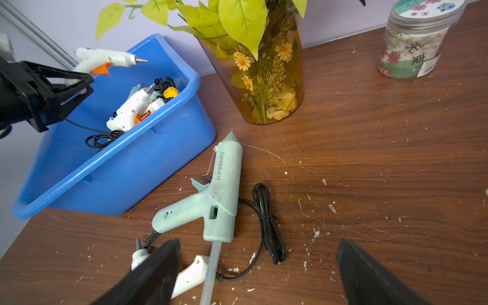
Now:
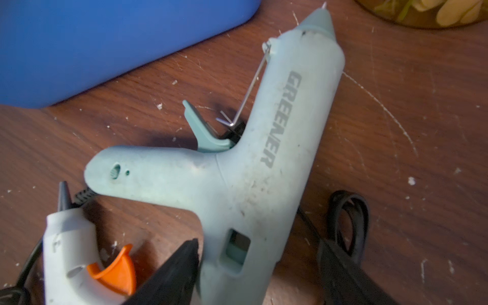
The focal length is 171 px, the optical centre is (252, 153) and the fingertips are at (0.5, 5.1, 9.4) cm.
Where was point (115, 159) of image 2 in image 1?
[165, 210]
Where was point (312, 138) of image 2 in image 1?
[232, 167]
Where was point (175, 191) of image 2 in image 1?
[191, 208]
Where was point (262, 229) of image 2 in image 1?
[220, 199]
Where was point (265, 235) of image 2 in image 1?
[222, 201]
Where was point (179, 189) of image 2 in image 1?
[192, 206]
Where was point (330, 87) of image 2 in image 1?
[235, 152]
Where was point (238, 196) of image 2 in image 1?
[212, 193]
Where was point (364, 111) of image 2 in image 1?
[263, 156]
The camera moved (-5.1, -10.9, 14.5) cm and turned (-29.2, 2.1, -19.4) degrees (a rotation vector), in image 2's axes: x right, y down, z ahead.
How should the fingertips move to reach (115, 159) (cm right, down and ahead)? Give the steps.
Match in image 1: (165, 210)
Lens distortion: small, but non-square pixels can throw off triangulation
Depth by eye ~ 11.1 cm
Right of the camera = (x - centre x) * depth / focal length = (115 - 252) * 11.1 / 171 = -8.9 cm
Down from the camera = (y - centre y) * depth / focal length = (159 - 153) * 11.1 / 171 = 0.4 cm
From the fingertips = (right, down, depth) - fingertips = (-8.9, 0.4, 11.1) - (0.5, 5.1, 9.4) = (-9.4, -4.7, 1.7) cm
If I closed now, would that point be between the fingertips? no
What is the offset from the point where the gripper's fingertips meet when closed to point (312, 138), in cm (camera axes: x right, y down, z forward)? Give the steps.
Match in image 1: (232, 167)
Lens distortion: small
Corrected for the turn = (232, 167) rotated by (29.2, -2.1, 19.4) degrees = (235, 67)
Parallax in x = 235 - 312 = -77 px
Pixels from centre = 235 - 252 = -17 px
Depth = (focal length * move right - pixels from centre * move ahead) / parallax = (171 * (-5.1) - (-17) * 14.5) / (-77) = (-872.1 - (-246.5)) / (-77) = -625.6 / (-77) = 8.1 cm
Right of the camera = (x - centre x) * depth / focal length = (312 - 252) * 8.1 / 171 = 2.8 cm
Down from the camera = (y - centre y) * depth / focal length = (138 - 153) * 8.1 / 171 = -0.7 cm
From the fingertips = (right, down, depth) - fingertips = (2.8, -0.7, 8.1) - (0.5, 5.1, 9.4) = (2.3, -5.8, -1.3) cm
If I closed now, would that point be between the fingertips? no
